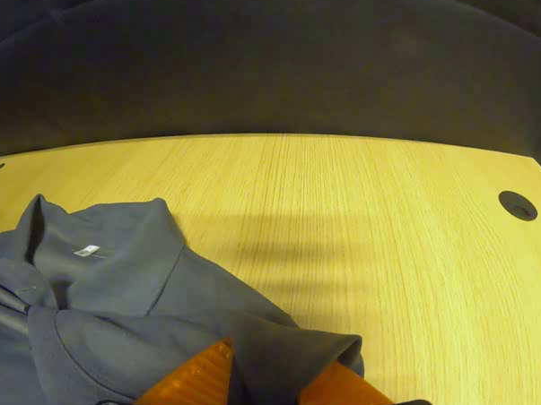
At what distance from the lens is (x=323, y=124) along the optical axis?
333mm

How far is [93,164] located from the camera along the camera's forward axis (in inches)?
13.54

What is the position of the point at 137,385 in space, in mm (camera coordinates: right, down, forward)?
(-77, 120, 121)

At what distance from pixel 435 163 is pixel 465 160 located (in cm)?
5.1

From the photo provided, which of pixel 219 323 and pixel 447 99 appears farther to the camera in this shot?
pixel 447 99

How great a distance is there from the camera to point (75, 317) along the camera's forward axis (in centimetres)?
15.8

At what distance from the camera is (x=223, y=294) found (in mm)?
184

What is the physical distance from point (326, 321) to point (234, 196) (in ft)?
0.51

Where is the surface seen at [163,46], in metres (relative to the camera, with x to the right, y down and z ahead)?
(-0.111, -0.191, 0.248)

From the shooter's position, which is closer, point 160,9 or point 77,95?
point 160,9

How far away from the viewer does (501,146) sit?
11.86 inches

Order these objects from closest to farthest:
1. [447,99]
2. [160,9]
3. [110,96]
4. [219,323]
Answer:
[219,323] → [160,9] → [447,99] → [110,96]

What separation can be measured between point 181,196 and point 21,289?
7.73 inches

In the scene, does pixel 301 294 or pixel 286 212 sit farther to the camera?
pixel 286 212

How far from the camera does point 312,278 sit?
0.635 ft

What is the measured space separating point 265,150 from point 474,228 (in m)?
0.24

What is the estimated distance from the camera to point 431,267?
188 mm

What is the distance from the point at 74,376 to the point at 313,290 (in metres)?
0.18

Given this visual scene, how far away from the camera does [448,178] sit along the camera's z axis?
27.0cm

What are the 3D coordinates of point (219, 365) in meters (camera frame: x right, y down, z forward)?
(-0.022, 0.080, 0.106)

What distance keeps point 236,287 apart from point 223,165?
16.8 cm

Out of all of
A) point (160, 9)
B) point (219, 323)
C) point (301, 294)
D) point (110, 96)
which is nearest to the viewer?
point (219, 323)

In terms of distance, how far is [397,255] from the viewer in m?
0.20
